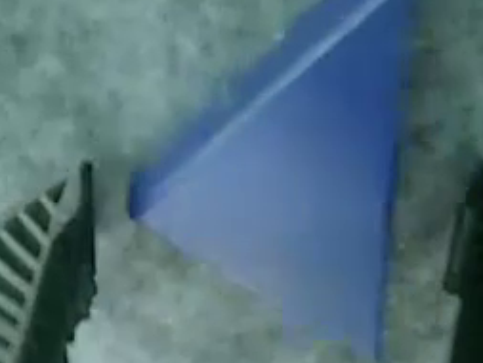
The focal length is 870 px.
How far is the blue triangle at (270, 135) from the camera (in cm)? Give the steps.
Actual size ~ 3.2 cm
Endpoints: (181, 126), (398, 149)
Size in pixels = sqrt((398 - 181)**2 + (149 - 126)**2) = 218 px
Distance from the camera = focal length * actual size / size in pixels = 870 * 3.2 / 218 = 12.8 cm
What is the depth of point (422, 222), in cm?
14.1
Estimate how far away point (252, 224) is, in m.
0.125
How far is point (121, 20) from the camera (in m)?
0.126
